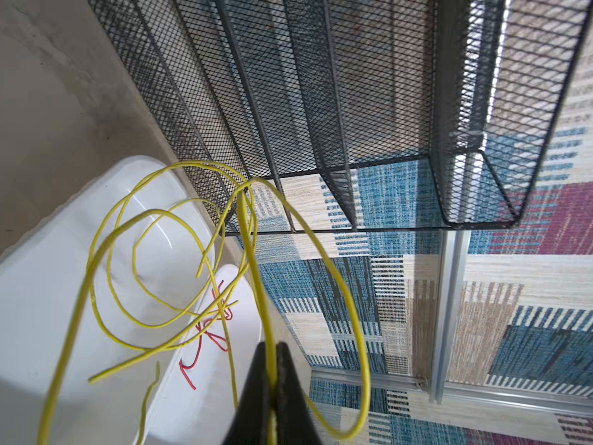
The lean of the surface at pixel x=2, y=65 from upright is 90°.
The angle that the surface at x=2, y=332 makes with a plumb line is 89°.
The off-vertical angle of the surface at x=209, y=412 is 10°.
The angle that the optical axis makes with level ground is 18°.
